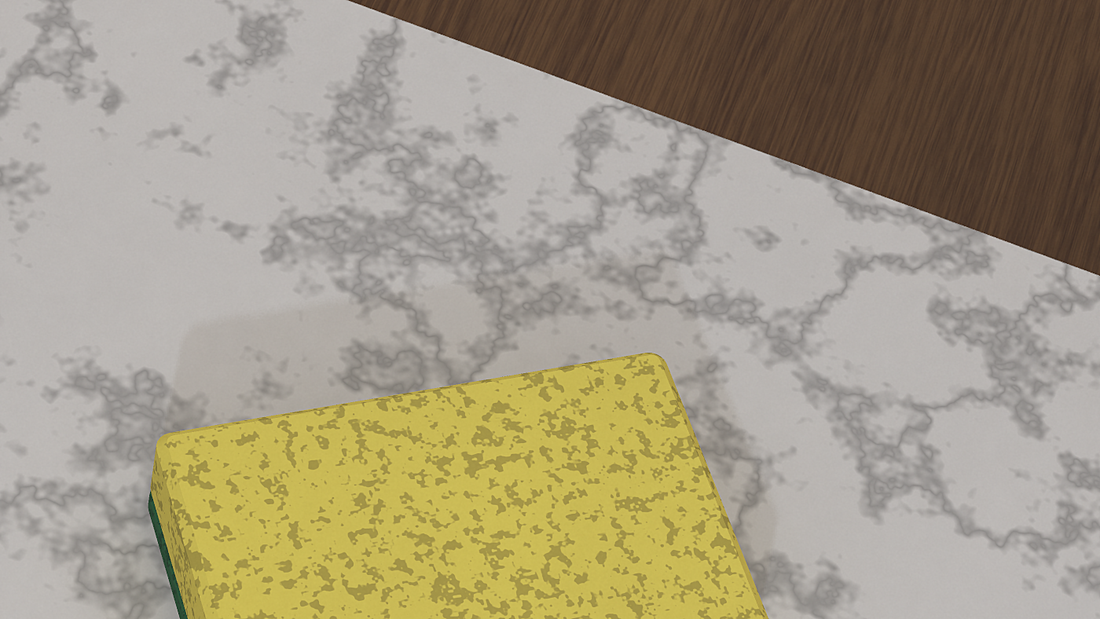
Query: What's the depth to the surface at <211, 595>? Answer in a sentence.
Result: The depth of the surface at <211, 595> is 64.6 cm.
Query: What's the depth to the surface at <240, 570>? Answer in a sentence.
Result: The depth of the surface at <240, 570> is 65.0 cm.
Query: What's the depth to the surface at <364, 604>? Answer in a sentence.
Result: The depth of the surface at <364, 604> is 65.1 cm.
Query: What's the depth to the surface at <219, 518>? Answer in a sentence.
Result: The depth of the surface at <219, 518> is 65.7 cm.
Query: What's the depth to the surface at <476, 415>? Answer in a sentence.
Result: The depth of the surface at <476, 415> is 68.2 cm.
